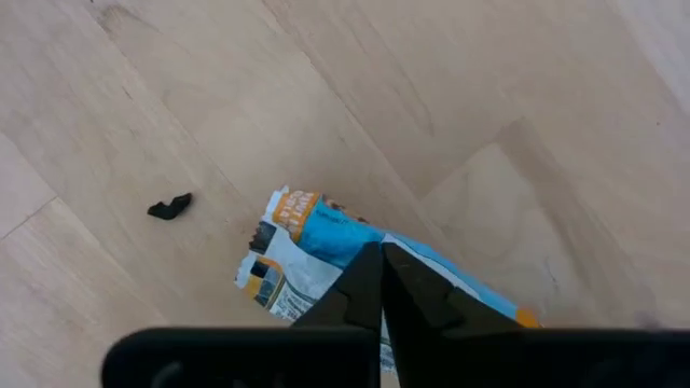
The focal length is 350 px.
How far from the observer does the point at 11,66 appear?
0.112 m

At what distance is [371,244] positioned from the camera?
0.331 feet

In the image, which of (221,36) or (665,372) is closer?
(665,372)

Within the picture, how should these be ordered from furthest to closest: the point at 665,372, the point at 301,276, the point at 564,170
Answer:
1. the point at 564,170
2. the point at 301,276
3. the point at 665,372

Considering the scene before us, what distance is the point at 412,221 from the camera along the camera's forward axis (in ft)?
0.398

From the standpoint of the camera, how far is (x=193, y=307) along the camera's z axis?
11.9 cm

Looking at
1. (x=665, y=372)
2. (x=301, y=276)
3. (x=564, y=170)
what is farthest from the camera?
(x=564, y=170)

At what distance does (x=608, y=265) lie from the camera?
126mm

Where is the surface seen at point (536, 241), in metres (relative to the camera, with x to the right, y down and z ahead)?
(0.067, 0.017, 0.124)

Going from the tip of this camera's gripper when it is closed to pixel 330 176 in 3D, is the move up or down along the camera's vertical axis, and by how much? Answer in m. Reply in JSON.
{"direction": "up", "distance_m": 0.025}

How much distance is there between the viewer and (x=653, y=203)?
0.410ft

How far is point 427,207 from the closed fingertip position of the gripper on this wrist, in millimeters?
25

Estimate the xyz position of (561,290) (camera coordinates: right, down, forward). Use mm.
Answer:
(77, 35, 125)

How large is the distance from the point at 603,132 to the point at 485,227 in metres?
0.054

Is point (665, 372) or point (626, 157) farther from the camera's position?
point (626, 157)

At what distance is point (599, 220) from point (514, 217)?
0.032m

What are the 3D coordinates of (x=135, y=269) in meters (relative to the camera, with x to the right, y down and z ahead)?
(-0.072, 0.025, 0.117)

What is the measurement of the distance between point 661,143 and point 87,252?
204 mm

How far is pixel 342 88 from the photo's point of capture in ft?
0.385

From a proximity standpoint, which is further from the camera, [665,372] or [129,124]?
[129,124]

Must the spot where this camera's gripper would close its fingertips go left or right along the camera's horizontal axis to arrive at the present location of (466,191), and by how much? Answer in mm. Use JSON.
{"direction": "right", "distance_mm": 31}

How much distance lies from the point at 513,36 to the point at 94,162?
148 mm

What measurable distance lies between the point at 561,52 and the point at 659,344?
115mm

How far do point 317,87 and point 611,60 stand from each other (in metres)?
0.104

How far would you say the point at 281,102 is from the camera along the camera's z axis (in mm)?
117

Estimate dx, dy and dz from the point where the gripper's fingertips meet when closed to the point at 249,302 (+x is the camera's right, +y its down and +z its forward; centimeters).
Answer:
(-4.4, 1.8, 1.0)

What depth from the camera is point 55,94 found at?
0.370 ft
